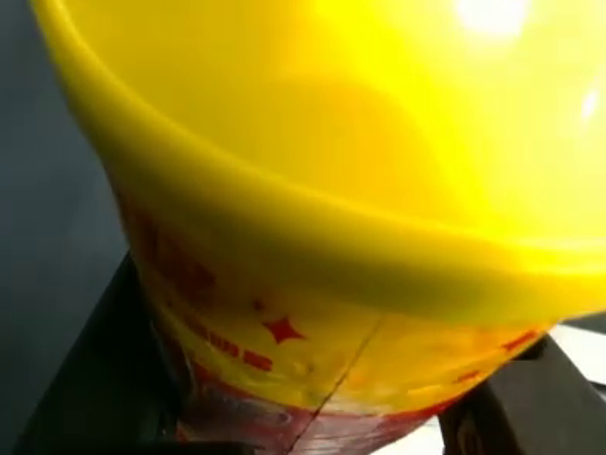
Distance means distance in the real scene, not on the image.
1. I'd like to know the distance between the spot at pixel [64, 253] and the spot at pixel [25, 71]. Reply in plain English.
Around 14.2 centimeters.
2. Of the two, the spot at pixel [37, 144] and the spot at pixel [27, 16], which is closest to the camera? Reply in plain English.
The spot at pixel [37, 144] is nearer.
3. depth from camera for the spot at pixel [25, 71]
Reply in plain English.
Roughly 31.4 centimeters from the viewpoint.
